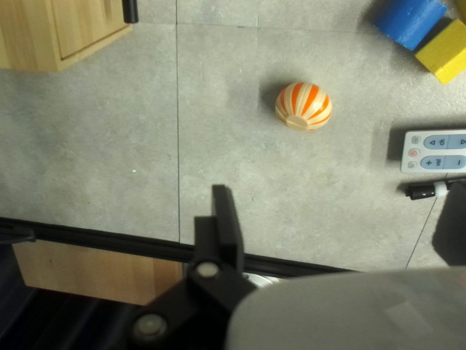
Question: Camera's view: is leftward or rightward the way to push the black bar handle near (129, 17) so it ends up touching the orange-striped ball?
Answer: rightward

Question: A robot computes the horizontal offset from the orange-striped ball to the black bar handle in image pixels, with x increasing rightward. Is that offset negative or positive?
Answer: negative

